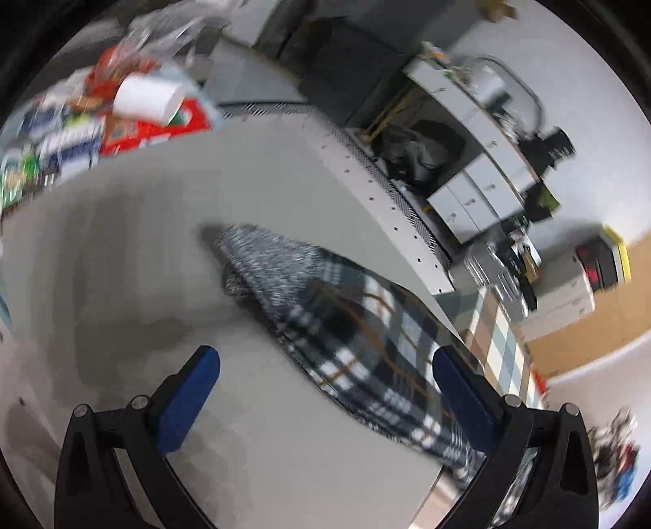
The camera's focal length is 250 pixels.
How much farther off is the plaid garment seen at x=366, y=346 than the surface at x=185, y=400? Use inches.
2.6

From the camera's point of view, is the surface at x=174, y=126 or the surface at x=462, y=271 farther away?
surface at x=462, y=271

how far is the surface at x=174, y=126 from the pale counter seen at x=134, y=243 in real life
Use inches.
11.5

